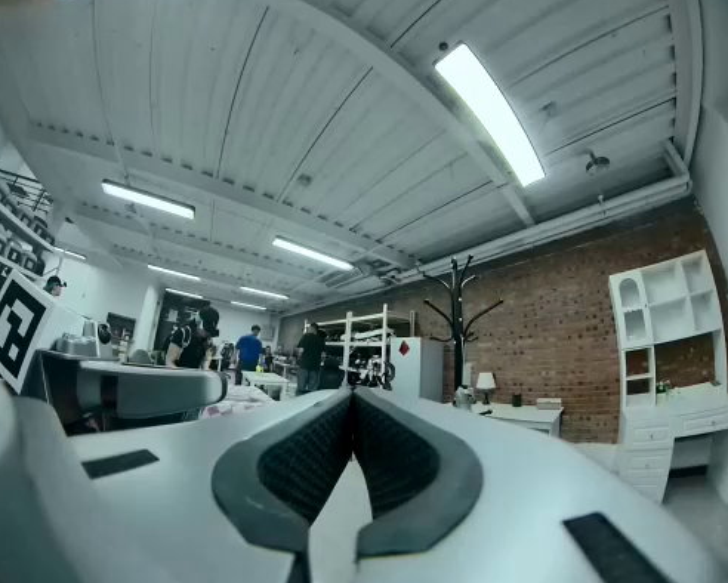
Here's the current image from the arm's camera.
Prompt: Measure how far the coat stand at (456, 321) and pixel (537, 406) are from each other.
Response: 6 feet

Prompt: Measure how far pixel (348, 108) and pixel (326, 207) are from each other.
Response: 4 feet

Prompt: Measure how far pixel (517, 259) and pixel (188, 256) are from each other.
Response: 20 feet

